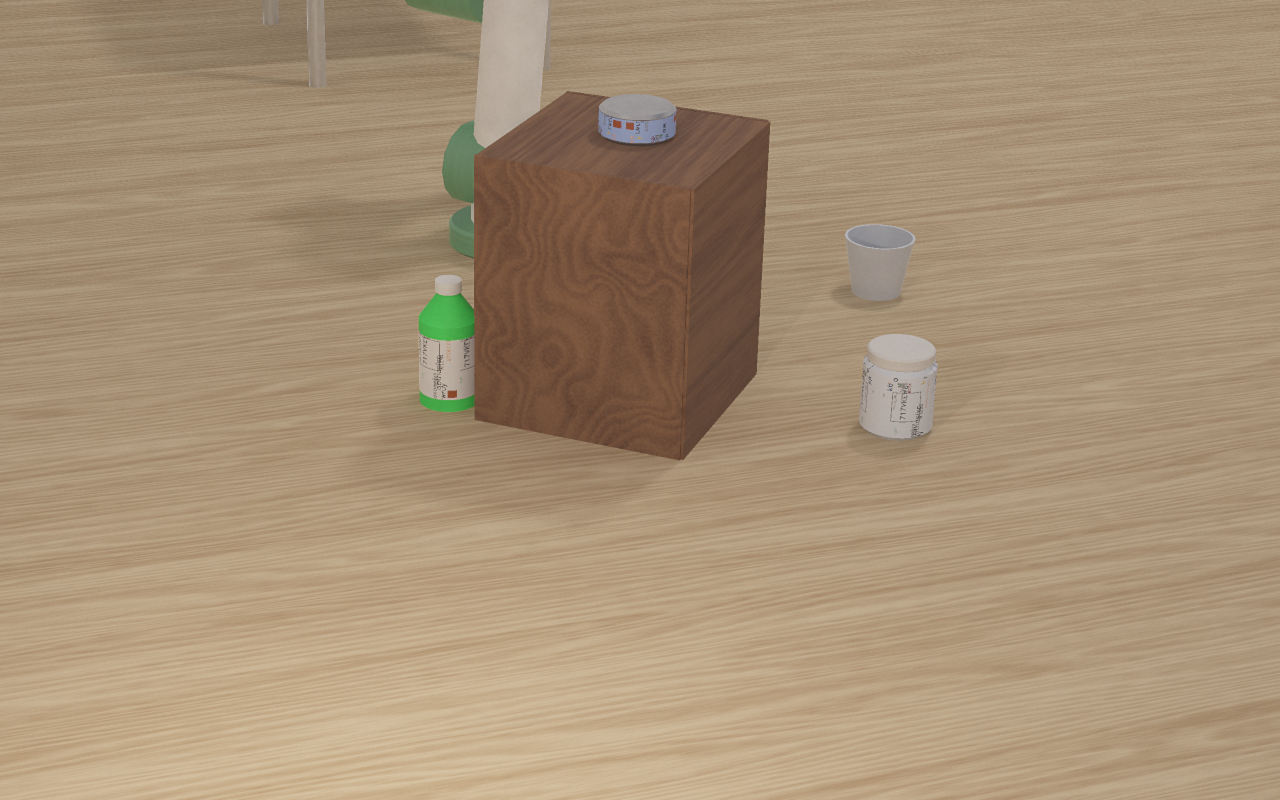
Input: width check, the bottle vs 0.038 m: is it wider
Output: yes
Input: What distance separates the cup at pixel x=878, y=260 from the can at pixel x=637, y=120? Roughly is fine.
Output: 0.5 m
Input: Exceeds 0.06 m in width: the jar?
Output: yes
